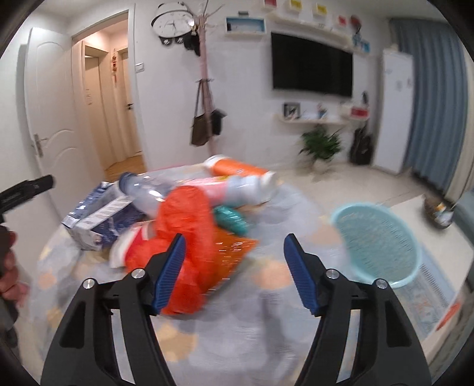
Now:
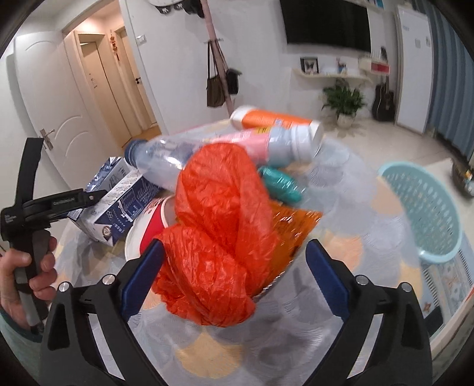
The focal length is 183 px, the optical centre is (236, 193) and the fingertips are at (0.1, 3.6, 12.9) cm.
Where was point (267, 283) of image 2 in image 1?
[213, 283]
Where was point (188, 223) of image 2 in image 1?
[162, 237]
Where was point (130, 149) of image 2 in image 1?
[122, 179]
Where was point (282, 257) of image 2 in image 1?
[225, 269]
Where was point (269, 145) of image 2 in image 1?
[225, 190]
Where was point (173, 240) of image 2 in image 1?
[151, 247]
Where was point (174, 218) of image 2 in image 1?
[153, 236]
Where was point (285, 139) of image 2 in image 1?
[238, 186]
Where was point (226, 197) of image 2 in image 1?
[188, 222]
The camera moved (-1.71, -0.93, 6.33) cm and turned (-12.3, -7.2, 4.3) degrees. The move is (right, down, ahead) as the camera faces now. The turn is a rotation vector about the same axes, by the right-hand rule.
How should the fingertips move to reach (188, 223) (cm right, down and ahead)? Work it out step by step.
In image 1: (162, 237)
Lens distortion: too large to triangulate
Depth ≈ 12.2 cm
Right of the camera ≈ -3.4 cm
Down from the camera ≈ 2.1 cm
From the fingertips = (right, down, depth) - fingertips = (-3.4, 2.1, 12.2) - (0.1, 3.6, 12.9) = (-3.5, -1.5, -0.7) cm
Would the fingertips close on that exact spot? maybe
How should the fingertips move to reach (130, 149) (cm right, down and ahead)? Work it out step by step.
In image 1: (122, 179)
Lens distortion: too large to triangulate
Depth ≈ 20.3 cm
Right of the camera ≈ -13.8 cm
Down from the camera ≈ -5.6 cm
From the fingertips = (right, down, depth) - fingertips = (-13.8, -5.6, 20.3) - (0.1, 3.6, 12.9) = (-13.9, -9.2, 7.4) cm
Would the fingertips close on that exact spot? no
